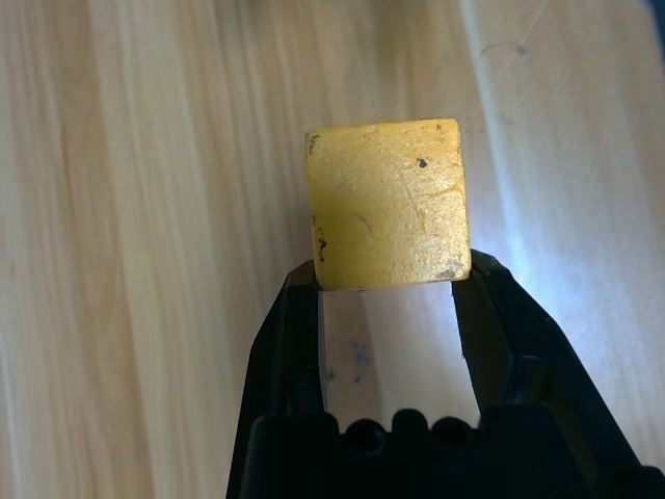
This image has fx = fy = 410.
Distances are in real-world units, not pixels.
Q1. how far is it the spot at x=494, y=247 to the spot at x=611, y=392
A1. around 9.2 centimeters

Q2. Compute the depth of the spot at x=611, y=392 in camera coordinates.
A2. around 20.3 centimeters

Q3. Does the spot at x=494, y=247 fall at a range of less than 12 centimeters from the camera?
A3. no

